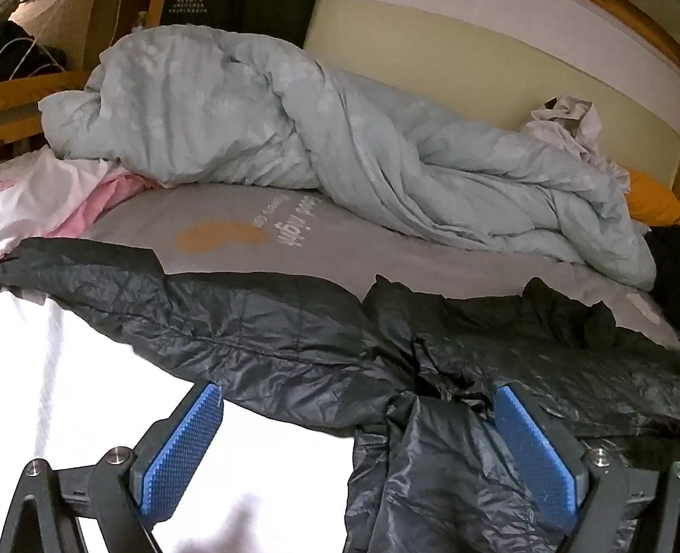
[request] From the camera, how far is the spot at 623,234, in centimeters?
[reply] 59
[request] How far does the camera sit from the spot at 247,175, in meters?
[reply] 0.63
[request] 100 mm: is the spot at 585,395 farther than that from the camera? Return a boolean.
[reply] True
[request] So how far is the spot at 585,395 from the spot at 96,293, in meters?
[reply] 0.49
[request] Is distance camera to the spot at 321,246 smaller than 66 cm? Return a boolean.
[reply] True
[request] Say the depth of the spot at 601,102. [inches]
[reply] 31
